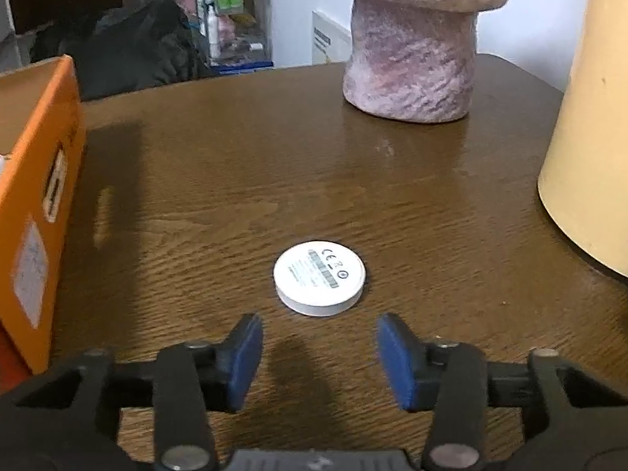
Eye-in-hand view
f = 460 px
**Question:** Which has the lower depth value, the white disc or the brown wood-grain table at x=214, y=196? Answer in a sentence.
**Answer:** Of the two, the white disc and the brown wood-grain table, the one nearest the camera is the white disc.

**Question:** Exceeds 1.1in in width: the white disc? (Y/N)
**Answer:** Y

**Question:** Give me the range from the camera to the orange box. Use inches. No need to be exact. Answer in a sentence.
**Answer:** The camera sees the orange box at a depth of 7in.

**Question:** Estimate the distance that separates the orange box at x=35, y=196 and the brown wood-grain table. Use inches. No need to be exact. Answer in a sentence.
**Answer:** The 3D distance between the orange box and the brown wood-grain table comes to 4in.

